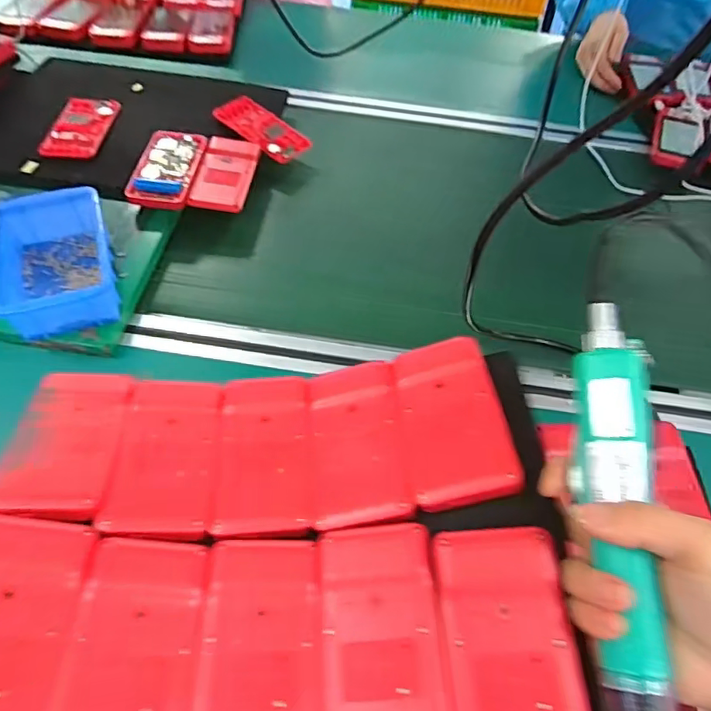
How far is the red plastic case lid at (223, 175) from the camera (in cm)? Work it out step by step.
Opposite edges: (236, 139), (212, 210)
Real size ≈ 8.7 cm
Apparent size = √((236 - 212)² + (210 - 139)²) = 75 px
Focal length ≈ 530 px
Distance = focal length × real size / apparent size = 530 × 8.7 / 75 = 61.5 cm
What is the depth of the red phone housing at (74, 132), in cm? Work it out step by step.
Opposite edges: (38, 155), (120, 103)
Real size ≈ 11.8 cm
Apparent size = √((120 - 38)² + (155 - 103)²) = 97 px
Distance = focal length × real size / apparent size = 530 × 11.8 / 97 = 64.5 cm
